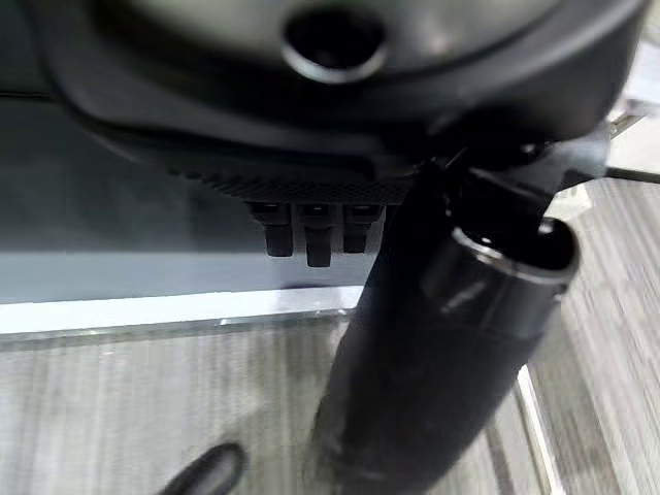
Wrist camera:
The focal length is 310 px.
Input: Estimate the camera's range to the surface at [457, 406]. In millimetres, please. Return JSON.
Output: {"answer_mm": 61}
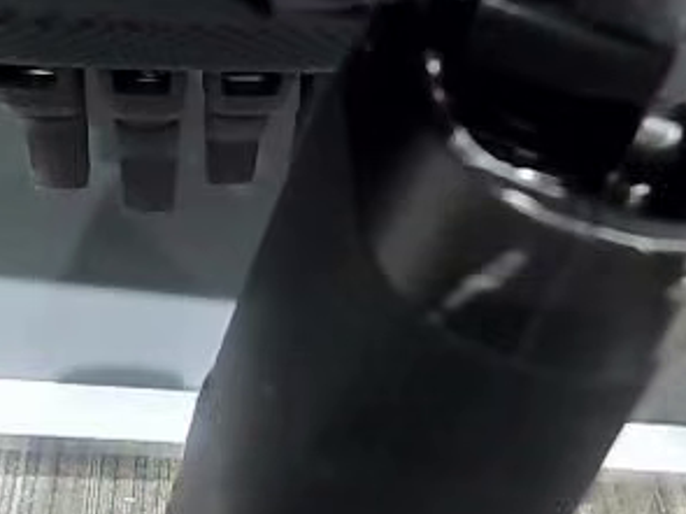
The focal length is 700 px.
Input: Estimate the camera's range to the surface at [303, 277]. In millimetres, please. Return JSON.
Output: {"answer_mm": 68}
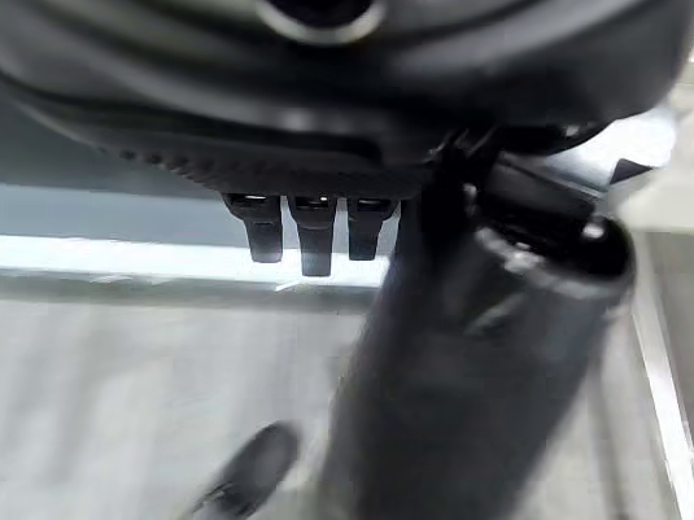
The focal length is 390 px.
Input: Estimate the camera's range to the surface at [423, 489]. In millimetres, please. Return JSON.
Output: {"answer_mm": 76}
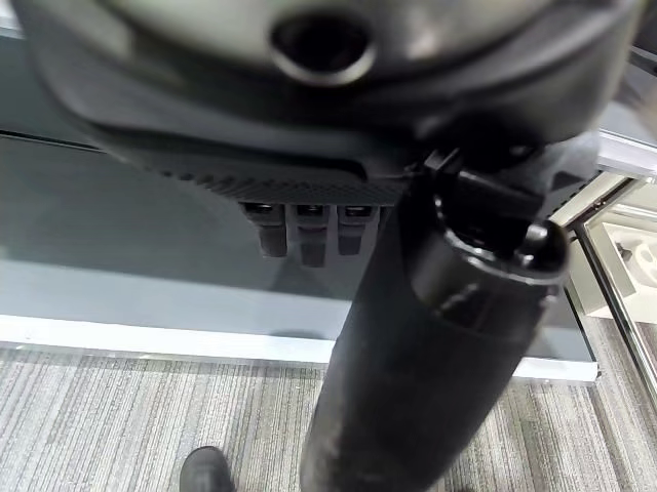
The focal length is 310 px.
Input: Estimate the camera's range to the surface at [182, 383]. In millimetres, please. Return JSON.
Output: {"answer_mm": 518}
